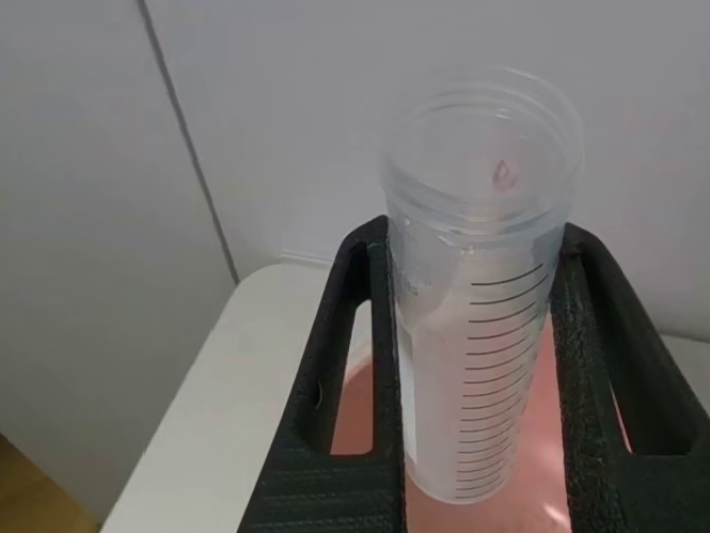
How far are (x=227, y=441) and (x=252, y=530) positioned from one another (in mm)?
296

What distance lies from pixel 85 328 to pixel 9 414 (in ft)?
1.035

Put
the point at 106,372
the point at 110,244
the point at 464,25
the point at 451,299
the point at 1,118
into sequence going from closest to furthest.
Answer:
the point at 451,299 < the point at 464,25 < the point at 1,118 < the point at 110,244 < the point at 106,372

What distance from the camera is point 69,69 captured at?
34.3cm

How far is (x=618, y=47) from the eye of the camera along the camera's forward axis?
9.94 inches

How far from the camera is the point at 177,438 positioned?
364 millimetres

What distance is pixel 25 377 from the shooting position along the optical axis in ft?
2.298

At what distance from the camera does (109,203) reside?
0.422 metres

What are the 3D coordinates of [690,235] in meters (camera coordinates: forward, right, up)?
(0.313, 0.159, 0.015)

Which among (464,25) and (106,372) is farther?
(106,372)

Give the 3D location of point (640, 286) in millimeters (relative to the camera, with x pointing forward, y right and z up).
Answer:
(350, 150, -11)

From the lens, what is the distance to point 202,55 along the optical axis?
31.3 cm

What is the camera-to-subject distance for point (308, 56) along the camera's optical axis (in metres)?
0.298

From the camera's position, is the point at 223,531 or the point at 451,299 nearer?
the point at 451,299

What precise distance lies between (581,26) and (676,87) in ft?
0.148

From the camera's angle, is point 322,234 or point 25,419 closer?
point 322,234

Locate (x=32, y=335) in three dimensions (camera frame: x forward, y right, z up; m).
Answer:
(0.613, -0.274, -0.060)

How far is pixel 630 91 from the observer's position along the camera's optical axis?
0.265 metres

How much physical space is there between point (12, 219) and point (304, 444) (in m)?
0.443

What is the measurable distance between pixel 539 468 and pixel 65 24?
0.296 meters

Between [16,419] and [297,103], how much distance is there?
66.0 cm

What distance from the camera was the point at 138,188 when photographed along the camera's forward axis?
0.403m

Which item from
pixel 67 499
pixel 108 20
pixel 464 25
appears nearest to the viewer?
pixel 464 25
